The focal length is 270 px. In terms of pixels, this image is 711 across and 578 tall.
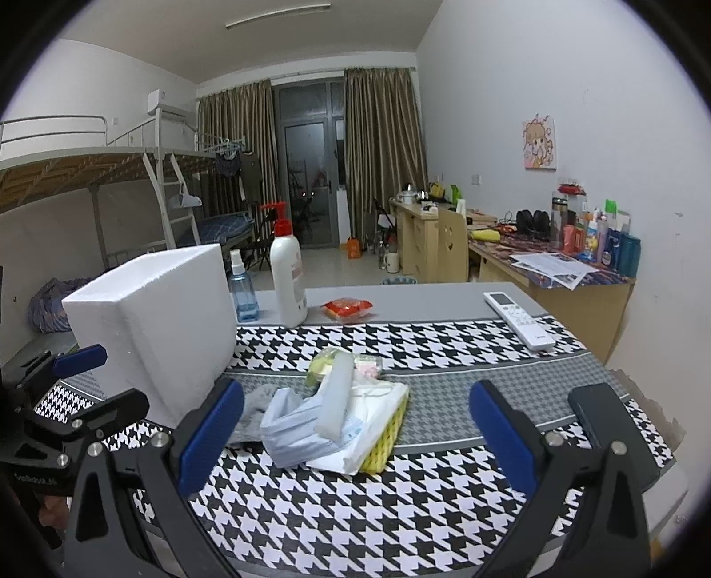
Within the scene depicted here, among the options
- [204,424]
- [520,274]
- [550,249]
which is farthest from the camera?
[550,249]

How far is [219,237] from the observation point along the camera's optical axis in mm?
2872

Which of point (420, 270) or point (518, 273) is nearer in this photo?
point (518, 273)

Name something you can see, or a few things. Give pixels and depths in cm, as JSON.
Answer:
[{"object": "white remote", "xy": [518, 320], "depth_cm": 37.1}, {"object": "yellow sponge", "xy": [391, 438], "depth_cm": 21.9}]

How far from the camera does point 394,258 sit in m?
2.807

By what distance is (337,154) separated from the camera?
11.344 ft

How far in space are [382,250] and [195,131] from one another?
3353 mm

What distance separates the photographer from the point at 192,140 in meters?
2.987

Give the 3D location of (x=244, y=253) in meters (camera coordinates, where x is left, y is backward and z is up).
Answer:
(1.496, -3.415, 0.671)

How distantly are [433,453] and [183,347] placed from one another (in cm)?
26.7

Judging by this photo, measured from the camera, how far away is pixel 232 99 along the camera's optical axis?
9.379 feet

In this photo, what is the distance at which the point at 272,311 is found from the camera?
48.8 centimetres

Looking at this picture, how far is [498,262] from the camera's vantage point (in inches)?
29.27

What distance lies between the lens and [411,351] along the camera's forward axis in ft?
1.170

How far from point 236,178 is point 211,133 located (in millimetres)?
927

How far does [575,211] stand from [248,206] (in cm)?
361.3

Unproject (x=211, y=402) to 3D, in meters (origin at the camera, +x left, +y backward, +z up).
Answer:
(0.053, -0.085, -0.036)

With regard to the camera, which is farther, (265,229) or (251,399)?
(265,229)
